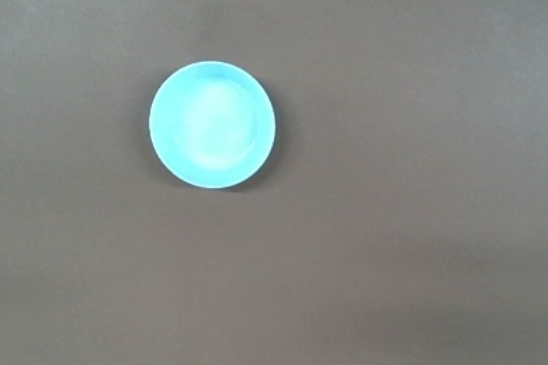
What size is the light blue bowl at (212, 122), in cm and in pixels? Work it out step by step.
Physical size: about 12.2 cm
Edge pixels: (212, 62), (212, 187)
Size in pixels = 187 - 62 = 125 px
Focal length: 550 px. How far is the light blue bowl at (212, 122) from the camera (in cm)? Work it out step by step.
Distance from the camera = focal length * physical size / size in pixels = 550 * 12.2 / 125 = 53.7 cm
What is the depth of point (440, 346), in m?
0.630
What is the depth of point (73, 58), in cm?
54.3
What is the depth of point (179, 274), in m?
0.599
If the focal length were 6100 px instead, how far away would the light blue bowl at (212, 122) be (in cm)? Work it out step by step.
Distance from the camera = focal length * physical size / size in pixels = 6100 * 12.2 / 125 = 595.4 cm
